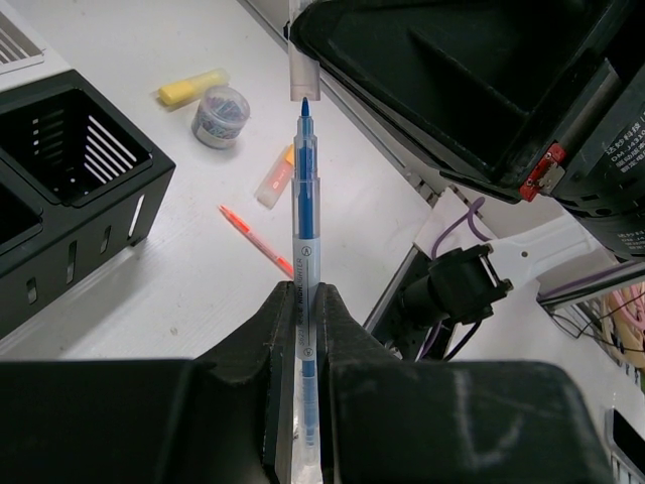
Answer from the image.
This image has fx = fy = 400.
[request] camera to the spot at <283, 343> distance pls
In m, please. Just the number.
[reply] 0.089
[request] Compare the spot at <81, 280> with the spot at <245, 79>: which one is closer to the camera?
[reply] spot at <81, 280>
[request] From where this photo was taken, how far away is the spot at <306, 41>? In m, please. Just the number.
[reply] 0.115
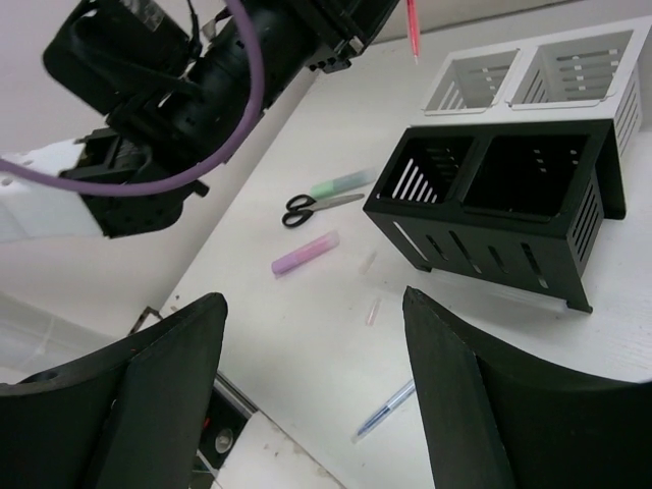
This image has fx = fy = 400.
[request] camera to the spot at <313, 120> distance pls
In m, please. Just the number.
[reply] 0.827
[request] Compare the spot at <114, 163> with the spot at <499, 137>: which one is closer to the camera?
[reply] spot at <114, 163>
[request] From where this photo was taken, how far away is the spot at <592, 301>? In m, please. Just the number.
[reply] 0.356
